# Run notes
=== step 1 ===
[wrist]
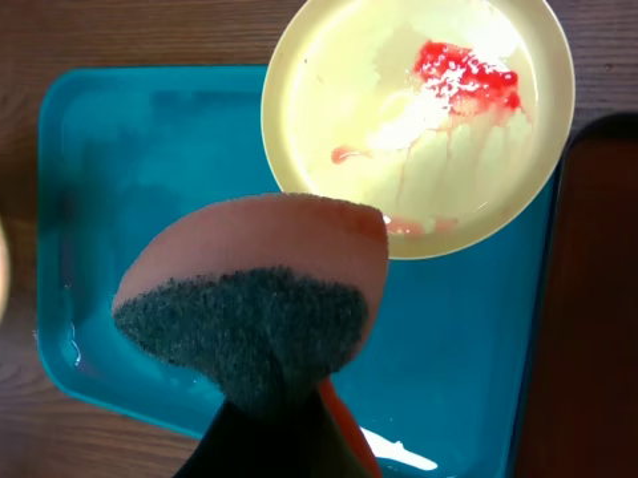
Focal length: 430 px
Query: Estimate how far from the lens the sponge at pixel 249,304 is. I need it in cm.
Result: 7.5
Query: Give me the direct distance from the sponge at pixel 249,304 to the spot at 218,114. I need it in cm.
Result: 29.2
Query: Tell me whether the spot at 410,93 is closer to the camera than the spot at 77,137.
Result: yes
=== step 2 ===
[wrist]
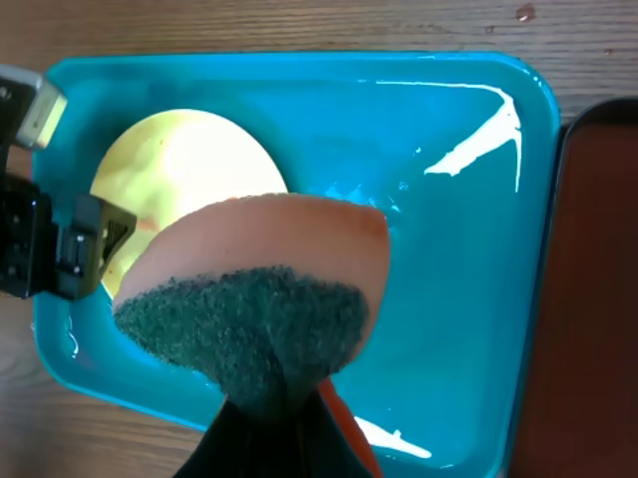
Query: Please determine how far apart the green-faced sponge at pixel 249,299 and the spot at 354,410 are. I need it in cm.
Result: 29.2
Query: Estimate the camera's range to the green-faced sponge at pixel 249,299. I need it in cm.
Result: 7.3
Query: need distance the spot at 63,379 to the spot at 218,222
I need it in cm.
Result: 40.8
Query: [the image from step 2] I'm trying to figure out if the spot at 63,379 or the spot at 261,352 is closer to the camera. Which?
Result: spot at 261,352
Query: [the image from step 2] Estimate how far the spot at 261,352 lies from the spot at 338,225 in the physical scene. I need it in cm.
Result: 2.8
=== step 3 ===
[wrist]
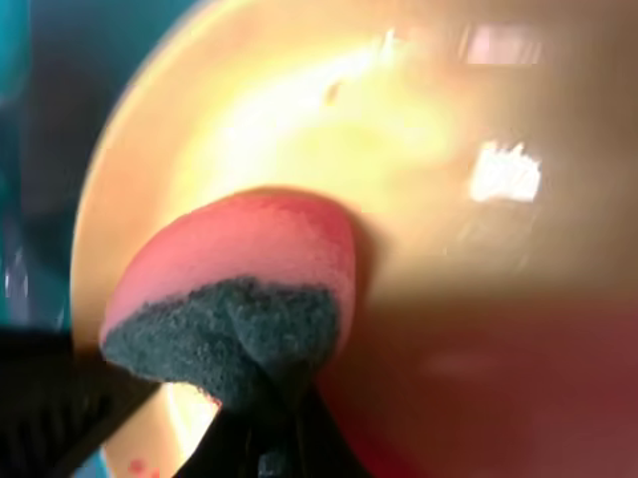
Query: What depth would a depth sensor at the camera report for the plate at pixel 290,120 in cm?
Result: 8.4
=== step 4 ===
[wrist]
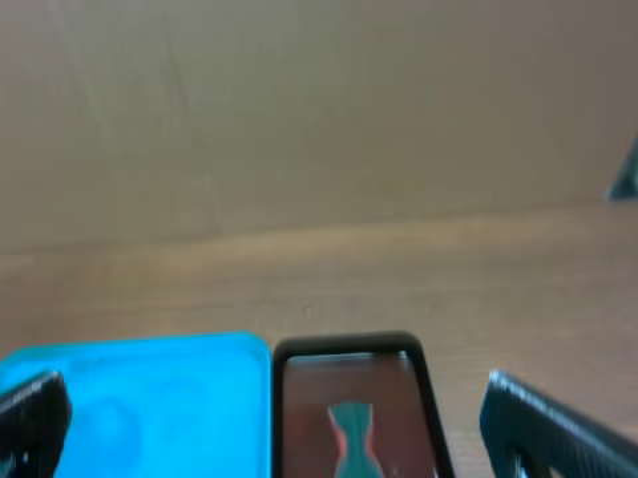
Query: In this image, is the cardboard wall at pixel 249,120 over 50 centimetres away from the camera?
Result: yes
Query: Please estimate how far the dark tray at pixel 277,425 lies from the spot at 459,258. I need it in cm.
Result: 38.0
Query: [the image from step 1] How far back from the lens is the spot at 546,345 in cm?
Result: 29.3
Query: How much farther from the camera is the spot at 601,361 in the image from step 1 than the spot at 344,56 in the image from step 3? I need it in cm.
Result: 21.3
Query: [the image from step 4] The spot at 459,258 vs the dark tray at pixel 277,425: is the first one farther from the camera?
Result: yes
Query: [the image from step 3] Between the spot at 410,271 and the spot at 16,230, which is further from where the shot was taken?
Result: spot at 16,230
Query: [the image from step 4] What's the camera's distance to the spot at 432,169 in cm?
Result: 71.6
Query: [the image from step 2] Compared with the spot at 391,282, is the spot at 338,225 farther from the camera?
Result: no
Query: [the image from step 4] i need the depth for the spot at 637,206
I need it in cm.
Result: 75.8
